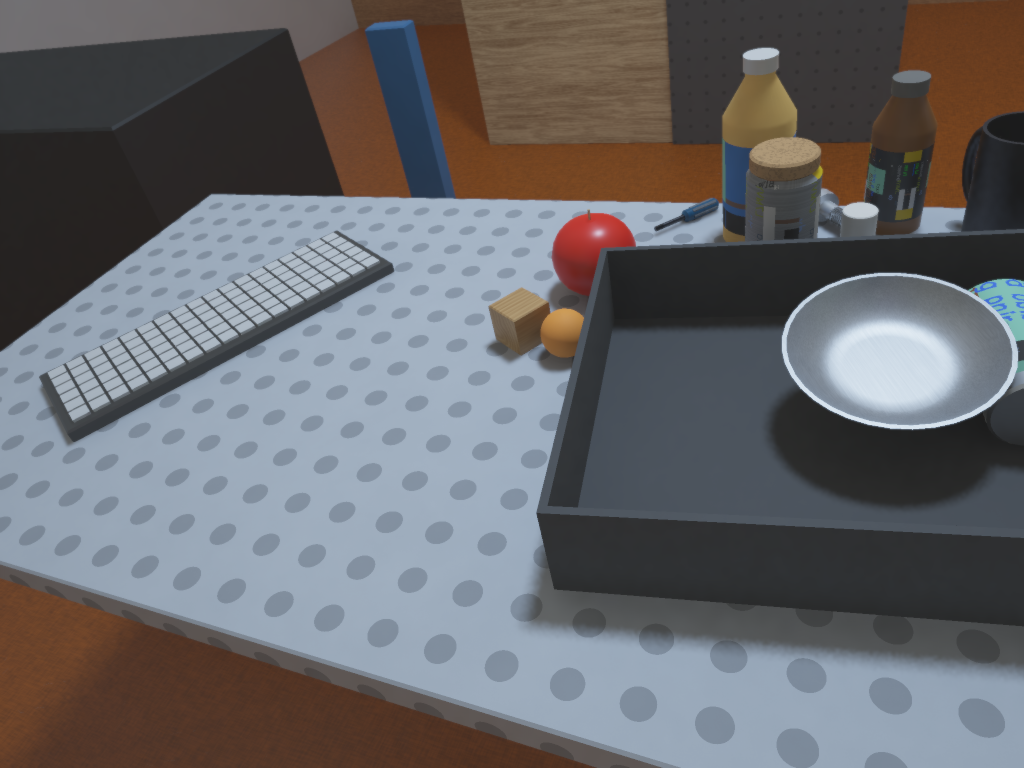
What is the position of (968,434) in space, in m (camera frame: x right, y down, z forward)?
(0.315, 0.035, 0.534)

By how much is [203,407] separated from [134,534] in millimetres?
151

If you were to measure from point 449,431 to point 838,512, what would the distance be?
0.299 meters

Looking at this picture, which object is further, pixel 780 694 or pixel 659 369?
pixel 659 369

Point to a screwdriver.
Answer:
(692, 213)

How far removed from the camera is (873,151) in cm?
71.0

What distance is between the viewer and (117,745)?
1.302 meters

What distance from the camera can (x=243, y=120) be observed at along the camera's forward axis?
4.436 feet

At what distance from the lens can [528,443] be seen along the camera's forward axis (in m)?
0.608

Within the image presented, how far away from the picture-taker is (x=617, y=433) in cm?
59.5

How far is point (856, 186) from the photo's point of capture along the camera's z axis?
2.294m

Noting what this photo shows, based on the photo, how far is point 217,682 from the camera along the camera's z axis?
4.471ft

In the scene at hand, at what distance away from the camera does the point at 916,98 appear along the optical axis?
67.0 cm

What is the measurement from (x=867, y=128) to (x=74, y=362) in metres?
2.434

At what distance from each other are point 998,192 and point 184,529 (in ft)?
2.325

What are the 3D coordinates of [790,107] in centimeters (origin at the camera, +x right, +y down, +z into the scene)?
(24.9, -24.7, 69.1)

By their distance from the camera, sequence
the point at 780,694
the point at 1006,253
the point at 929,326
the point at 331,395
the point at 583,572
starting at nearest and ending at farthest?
the point at 780,694 → the point at 583,572 → the point at 929,326 → the point at 1006,253 → the point at 331,395

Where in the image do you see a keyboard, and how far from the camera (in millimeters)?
[207, 332], 795 millimeters

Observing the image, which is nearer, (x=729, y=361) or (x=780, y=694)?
(x=780, y=694)
